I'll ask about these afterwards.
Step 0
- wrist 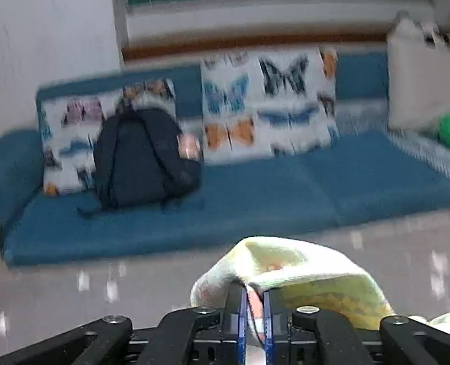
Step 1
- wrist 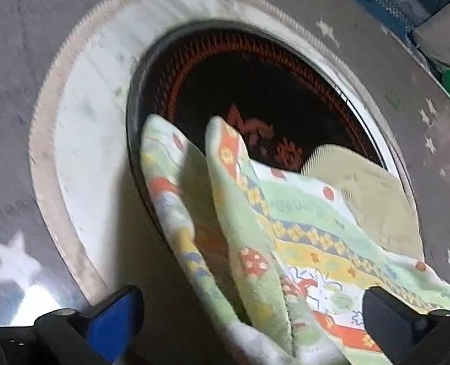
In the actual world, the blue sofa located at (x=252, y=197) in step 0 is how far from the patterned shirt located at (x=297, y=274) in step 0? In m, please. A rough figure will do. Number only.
1.2

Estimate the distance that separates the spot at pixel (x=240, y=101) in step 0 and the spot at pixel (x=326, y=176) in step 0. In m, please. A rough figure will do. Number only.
0.5

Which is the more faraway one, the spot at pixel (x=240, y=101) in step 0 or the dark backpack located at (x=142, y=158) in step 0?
spot at pixel (x=240, y=101) in step 0

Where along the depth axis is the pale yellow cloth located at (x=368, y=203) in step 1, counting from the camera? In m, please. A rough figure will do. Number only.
0.3

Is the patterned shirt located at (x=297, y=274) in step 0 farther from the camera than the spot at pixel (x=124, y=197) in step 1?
no

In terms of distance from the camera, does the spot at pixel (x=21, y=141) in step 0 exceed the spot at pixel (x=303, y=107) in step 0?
no

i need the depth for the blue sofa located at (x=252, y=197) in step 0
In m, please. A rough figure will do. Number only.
1.4

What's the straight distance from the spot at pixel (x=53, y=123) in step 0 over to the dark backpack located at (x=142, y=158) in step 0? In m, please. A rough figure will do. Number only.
0.6

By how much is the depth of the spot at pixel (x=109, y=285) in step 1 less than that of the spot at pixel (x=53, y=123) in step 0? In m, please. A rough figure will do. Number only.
1.5

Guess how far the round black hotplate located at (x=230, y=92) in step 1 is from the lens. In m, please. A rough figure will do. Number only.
0.3

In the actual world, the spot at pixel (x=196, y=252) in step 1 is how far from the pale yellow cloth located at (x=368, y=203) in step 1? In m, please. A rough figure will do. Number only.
0.2

